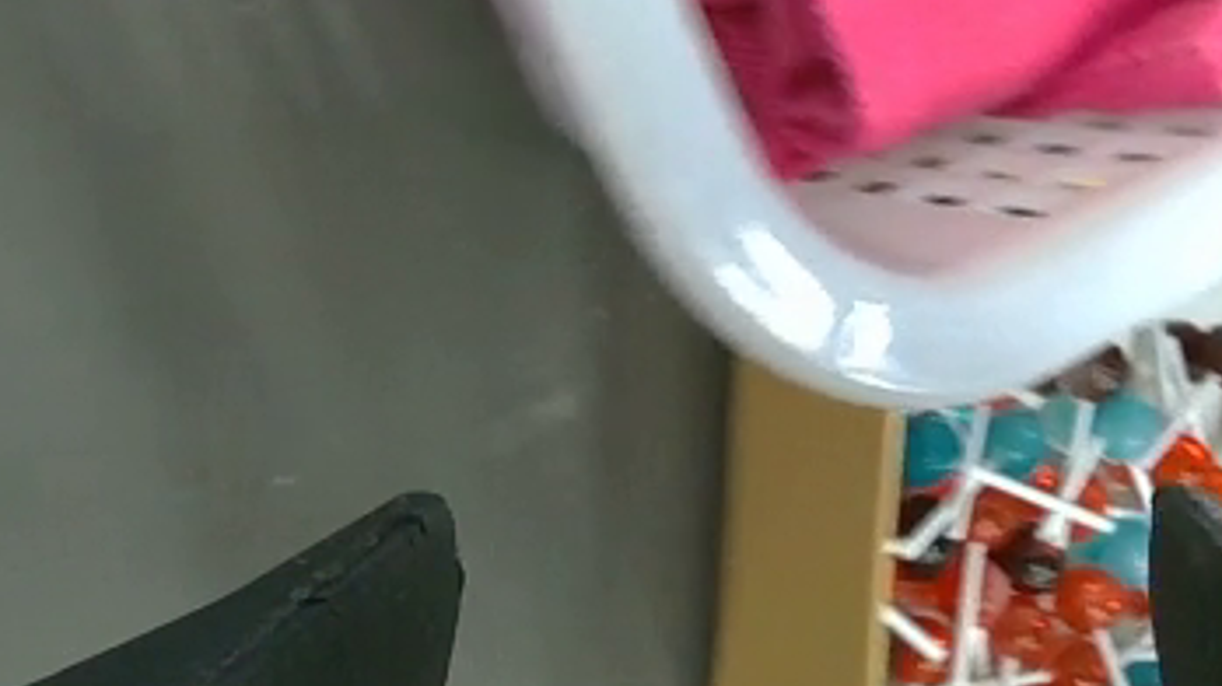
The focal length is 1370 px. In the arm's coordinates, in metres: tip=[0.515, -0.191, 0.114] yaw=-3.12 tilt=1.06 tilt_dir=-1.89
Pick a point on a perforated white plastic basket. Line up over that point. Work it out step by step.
Perforated white plastic basket: at (968, 260)
Going straight down, the gripper lands at: (522, 510)
Offset right in the image ≈ 0.016 m
Offset up in the image ≈ 0.030 m
Image right, in the arm's axes = (cos(yaw), sin(yaw)) = (cos(-3.12), sin(-3.12)) = (-1.000, -0.022)
Image up, in the arm's axes = (-sin(yaw), cos(yaw)) = (0.022, -1.000)
Move = offset right × image right + offset up × image up = 0.016 × (-1.000, -0.022) + 0.030 × (0.022, -1.000) = (-0.015, -0.030) m
New position = tip + move = (0.515, -0.191) + (-0.015, -0.030) = (0.500, -0.221) m
Distance to move = √((-0.015)² + (-0.030)²) = 0.034 m
Lined up already (within 0.02 m)? 0.034 ≥ 0.02, so no
